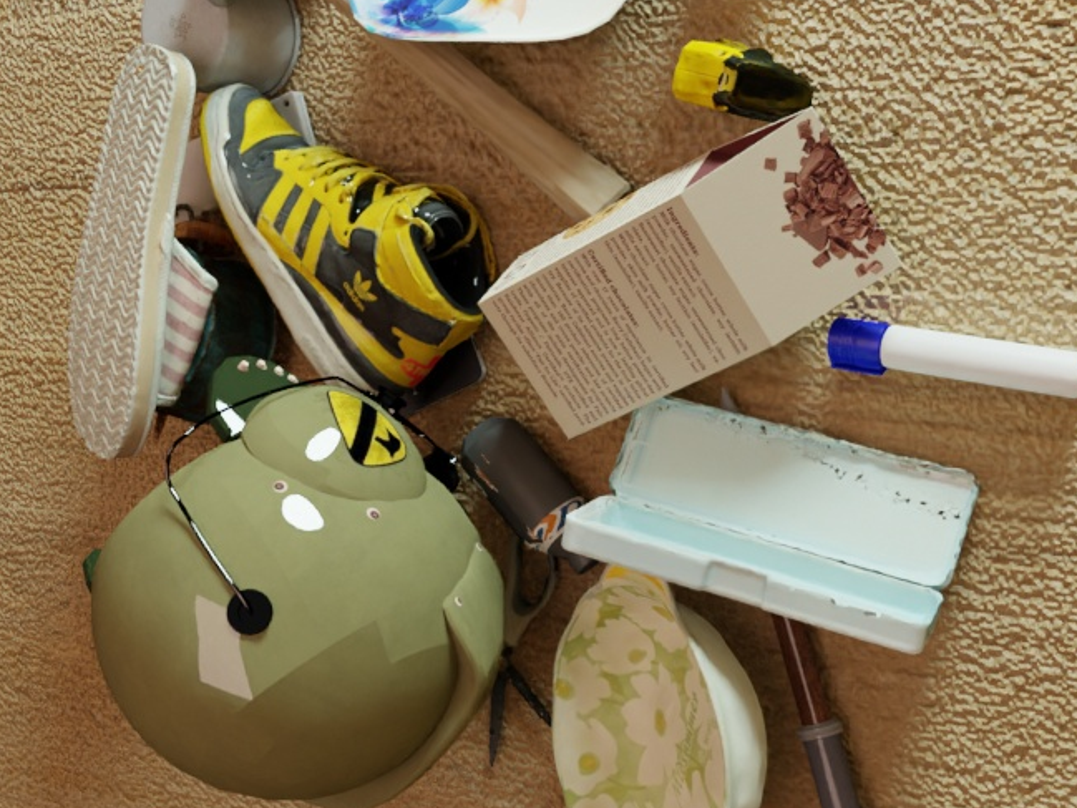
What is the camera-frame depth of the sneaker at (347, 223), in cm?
94.7
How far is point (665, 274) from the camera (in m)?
0.793
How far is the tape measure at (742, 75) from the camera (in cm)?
81.9
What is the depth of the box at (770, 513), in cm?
81.4
